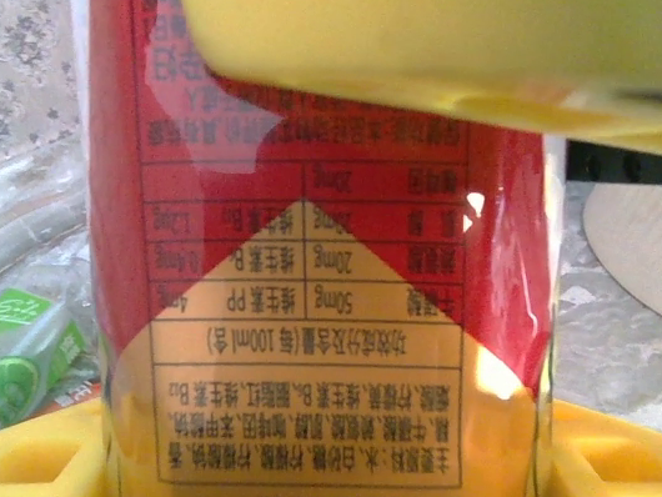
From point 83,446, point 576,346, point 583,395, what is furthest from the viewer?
point 576,346

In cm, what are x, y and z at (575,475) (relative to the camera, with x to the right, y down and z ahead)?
(3.0, 2.8, 6.2)

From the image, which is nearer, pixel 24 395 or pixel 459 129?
pixel 459 129

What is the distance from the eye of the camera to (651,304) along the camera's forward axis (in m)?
0.445

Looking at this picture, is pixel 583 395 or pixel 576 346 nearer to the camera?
pixel 583 395

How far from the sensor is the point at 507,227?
54 millimetres

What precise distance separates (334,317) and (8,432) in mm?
55

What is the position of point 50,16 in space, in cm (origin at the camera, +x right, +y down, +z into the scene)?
(-27.7, -22.9, 46.8)

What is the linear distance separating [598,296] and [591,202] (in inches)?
4.25

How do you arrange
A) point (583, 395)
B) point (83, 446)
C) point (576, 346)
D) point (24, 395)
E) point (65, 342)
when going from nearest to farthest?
point (83, 446)
point (24, 395)
point (65, 342)
point (583, 395)
point (576, 346)

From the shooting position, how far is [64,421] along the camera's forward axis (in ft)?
0.248

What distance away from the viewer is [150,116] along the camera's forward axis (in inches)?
2.02

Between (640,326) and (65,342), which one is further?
(640,326)

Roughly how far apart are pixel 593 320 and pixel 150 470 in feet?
1.494

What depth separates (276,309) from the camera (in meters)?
0.054

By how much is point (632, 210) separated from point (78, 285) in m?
0.469

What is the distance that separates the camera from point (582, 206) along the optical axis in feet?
1.745

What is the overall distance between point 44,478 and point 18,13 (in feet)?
1.712

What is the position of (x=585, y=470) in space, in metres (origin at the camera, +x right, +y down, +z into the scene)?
(0.032, 0.028, 0.063)

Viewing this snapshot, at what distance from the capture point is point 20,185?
47.0 cm

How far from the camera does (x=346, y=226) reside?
0.174ft

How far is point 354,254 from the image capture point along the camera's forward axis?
0.053 metres
